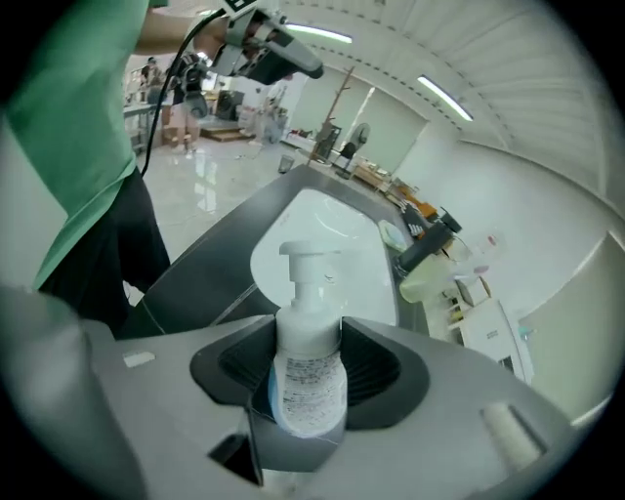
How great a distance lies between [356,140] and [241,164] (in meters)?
2.82

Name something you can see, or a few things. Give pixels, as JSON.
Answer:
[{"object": "white pump bottle", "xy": [313, 386]}]

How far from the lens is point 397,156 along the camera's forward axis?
10.943 feet

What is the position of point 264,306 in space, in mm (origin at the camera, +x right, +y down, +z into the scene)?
(-58, 80, 177)

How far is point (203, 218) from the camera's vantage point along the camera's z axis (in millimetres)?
1165

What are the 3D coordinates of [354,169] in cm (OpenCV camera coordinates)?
(118.4, -198.0, 356.5)

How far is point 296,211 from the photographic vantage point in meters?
0.36

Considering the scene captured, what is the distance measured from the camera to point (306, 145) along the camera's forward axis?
144.48 inches

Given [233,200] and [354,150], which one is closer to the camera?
[233,200]

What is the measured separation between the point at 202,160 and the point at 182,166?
0.35 metres

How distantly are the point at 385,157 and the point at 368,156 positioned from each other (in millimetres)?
466

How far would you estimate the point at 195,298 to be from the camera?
14.7 centimetres

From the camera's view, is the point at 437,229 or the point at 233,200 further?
the point at 233,200

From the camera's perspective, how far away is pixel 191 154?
176.9 cm

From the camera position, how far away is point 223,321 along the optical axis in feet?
0.47

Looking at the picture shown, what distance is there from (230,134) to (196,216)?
8.844 feet

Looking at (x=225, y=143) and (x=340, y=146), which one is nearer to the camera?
(x=225, y=143)

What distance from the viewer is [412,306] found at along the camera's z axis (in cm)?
27.6
